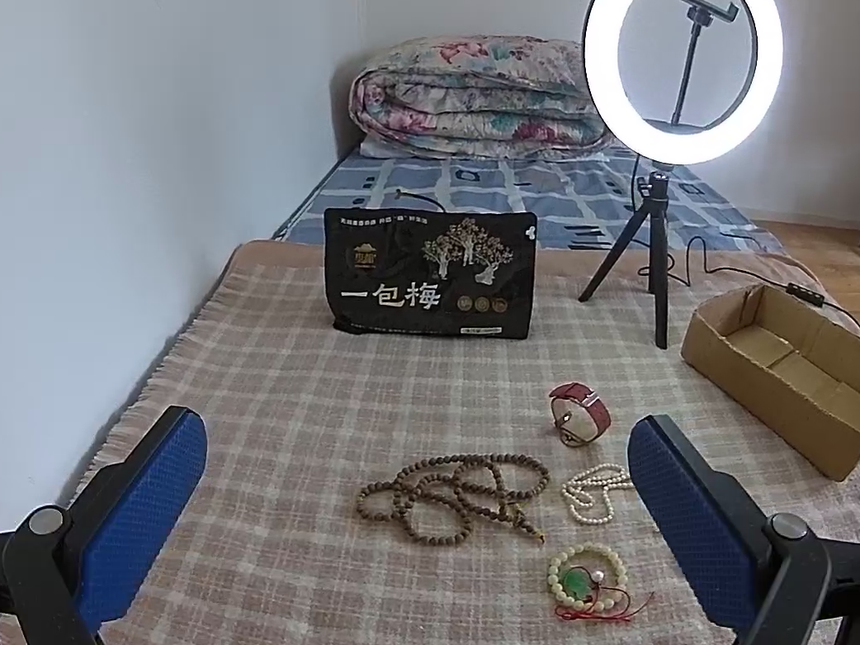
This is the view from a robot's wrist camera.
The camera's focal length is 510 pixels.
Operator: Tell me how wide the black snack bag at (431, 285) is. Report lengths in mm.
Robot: 145 mm
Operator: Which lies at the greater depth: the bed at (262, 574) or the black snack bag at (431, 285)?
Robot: the black snack bag
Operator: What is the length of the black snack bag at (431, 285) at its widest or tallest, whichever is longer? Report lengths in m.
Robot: 0.239 m
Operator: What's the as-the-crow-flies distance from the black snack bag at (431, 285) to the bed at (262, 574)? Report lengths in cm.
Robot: 36.0 cm
